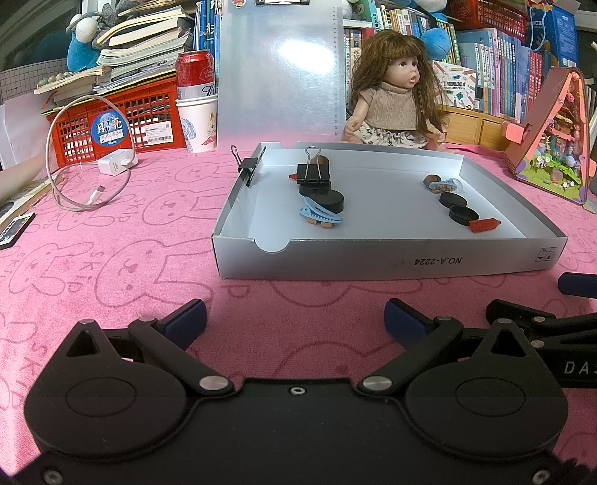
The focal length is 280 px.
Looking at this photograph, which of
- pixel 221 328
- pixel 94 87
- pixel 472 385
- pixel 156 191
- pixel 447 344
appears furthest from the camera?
pixel 94 87

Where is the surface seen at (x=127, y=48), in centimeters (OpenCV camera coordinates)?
(-33.8, -37.0, 37.9)

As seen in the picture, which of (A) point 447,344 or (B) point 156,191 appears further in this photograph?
(B) point 156,191

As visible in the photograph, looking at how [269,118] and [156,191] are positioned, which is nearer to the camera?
[156,191]

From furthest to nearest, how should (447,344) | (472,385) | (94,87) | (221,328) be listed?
(94,87)
(221,328)
(447,344)
(472,385)

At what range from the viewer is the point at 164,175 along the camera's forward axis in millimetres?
364

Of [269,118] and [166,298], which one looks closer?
[166,298]

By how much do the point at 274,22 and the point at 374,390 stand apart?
54.8 centimetres

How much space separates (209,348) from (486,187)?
14.18 inches

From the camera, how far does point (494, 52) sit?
42.1cm

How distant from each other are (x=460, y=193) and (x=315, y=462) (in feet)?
1.166

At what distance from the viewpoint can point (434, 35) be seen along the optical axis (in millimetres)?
416

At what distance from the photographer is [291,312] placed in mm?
162

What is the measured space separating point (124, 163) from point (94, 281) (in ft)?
0.926

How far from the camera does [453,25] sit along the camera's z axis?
438 millimetres

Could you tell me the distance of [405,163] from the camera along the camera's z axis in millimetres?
359

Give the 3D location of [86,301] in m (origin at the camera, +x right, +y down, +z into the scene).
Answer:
(-0.156, 0.049, 0.158)

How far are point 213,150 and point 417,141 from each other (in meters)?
0.371

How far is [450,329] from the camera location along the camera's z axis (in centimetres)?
8.0

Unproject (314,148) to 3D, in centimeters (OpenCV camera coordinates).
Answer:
(2.2, -11.5, 35.9)

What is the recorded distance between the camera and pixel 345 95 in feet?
1.426

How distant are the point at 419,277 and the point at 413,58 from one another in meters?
0.400

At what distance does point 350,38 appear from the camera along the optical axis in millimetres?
443
